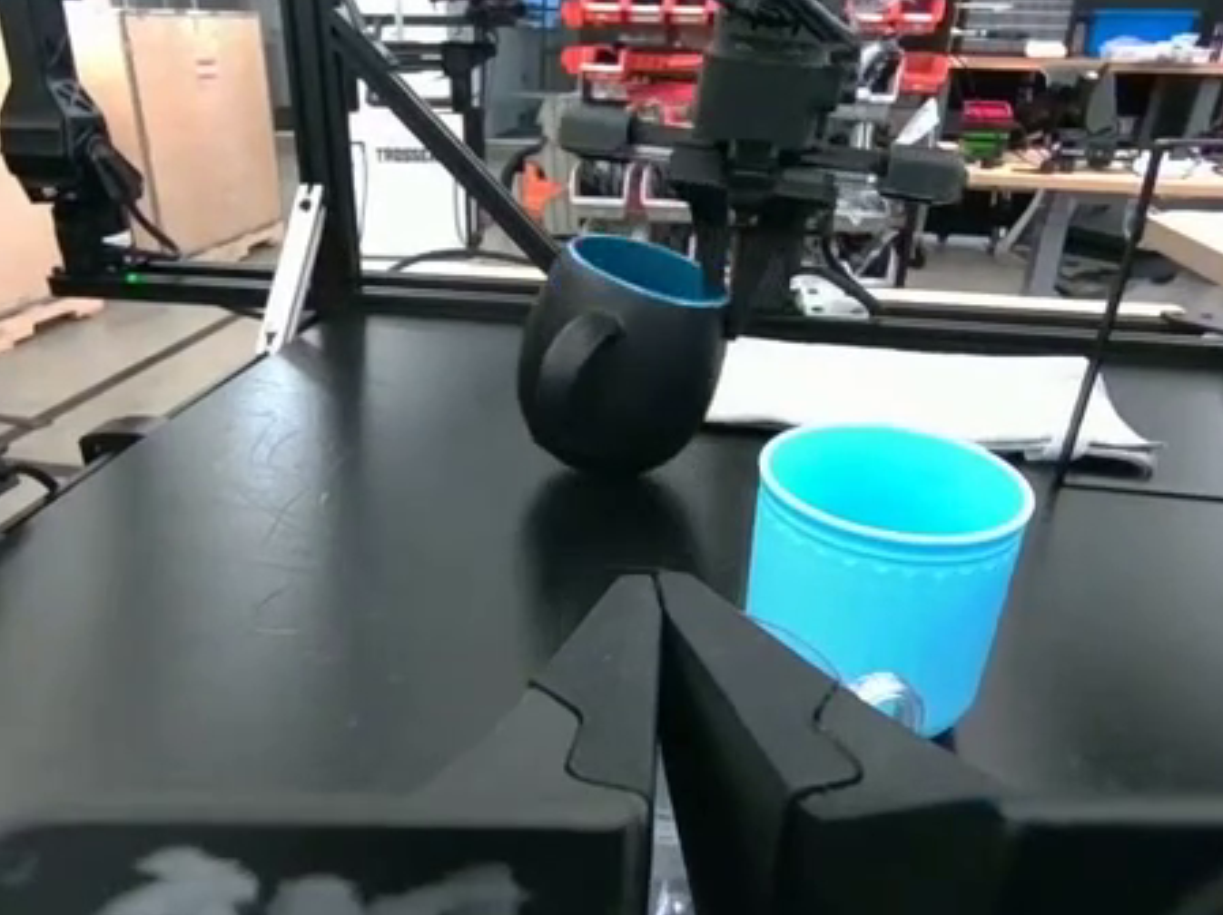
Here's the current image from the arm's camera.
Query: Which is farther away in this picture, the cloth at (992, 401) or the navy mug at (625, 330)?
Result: cloth
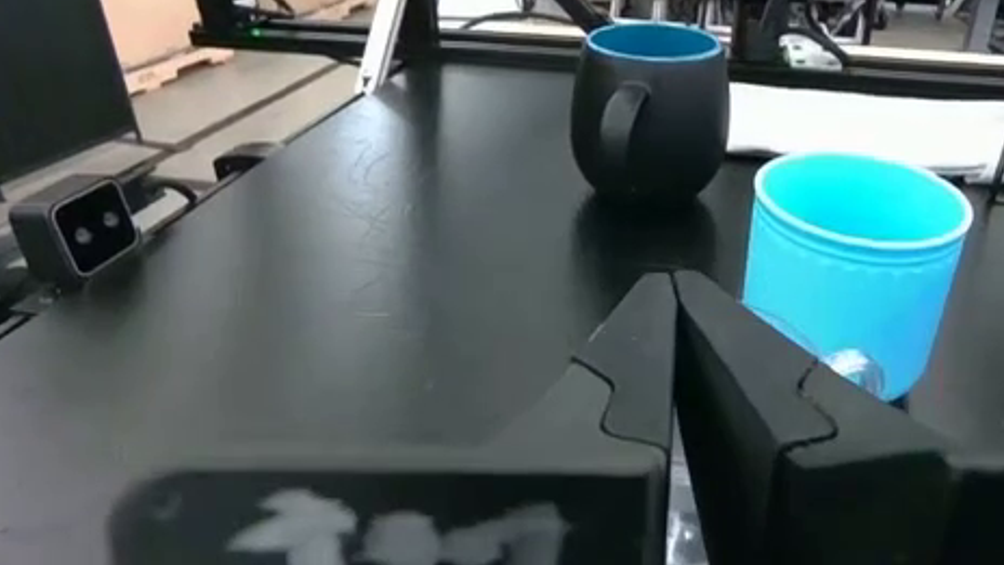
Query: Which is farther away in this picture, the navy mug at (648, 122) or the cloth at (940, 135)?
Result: cloth
